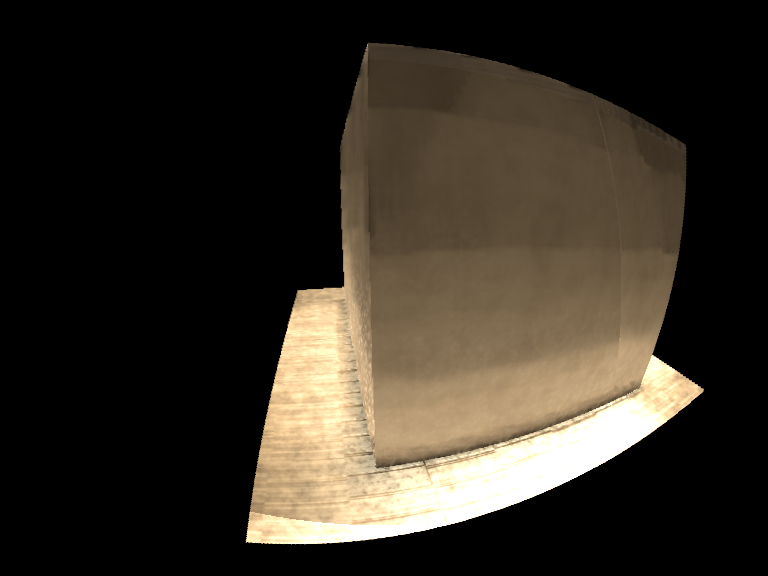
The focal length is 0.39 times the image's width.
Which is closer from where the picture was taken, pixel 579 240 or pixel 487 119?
pixel 487 119

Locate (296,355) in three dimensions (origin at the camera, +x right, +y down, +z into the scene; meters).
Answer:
(-1.084, 0.837, 3.578)

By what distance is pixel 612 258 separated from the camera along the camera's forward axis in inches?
70.86

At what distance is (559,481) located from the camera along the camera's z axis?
66.07 inches

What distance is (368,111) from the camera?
1264 mm

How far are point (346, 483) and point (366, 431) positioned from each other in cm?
57.6

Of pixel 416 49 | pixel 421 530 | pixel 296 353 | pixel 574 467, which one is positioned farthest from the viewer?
pixel 296 353

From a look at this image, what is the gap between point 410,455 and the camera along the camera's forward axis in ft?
6.591

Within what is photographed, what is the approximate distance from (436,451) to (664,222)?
9.169ft

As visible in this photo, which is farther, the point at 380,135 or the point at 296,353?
the point at 296,353

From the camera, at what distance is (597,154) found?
5.000 ft

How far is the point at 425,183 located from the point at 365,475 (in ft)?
6.541

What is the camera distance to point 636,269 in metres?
1.895

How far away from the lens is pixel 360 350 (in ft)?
8.303

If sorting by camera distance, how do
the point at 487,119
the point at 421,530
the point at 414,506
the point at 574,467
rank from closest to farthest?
the point at 487,119 < the point at 421,530 < the point at 414,506 < the point at 574,467

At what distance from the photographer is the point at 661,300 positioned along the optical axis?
6.930ft

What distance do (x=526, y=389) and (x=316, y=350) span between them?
256.7cm

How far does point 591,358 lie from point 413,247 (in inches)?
73.57

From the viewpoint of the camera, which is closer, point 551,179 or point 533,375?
point 551,179

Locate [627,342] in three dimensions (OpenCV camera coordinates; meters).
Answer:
(2.271, 0.508, 2.149)

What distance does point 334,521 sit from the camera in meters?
1.536

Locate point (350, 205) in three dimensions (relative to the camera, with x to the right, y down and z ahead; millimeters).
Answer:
(-307, -756, 2690)

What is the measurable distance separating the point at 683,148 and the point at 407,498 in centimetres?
389.3
